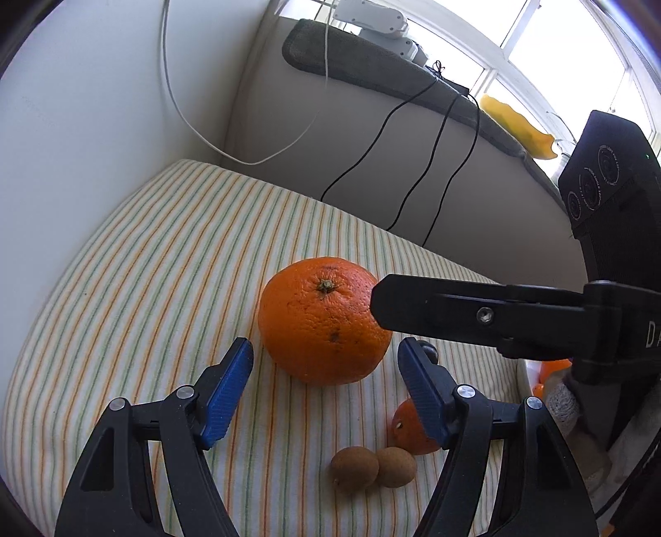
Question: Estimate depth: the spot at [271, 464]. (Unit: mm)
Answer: 97 millimeters

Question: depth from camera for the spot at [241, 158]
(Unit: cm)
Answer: 36.5 centimeters

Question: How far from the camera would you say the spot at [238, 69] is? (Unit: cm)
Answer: 24.9 centimeters

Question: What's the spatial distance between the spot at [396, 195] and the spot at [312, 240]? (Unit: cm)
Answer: 23.9 centimeters

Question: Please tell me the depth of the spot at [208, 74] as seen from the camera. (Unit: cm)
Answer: 18.7 centimeters

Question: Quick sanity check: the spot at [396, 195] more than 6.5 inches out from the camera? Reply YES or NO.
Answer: YES

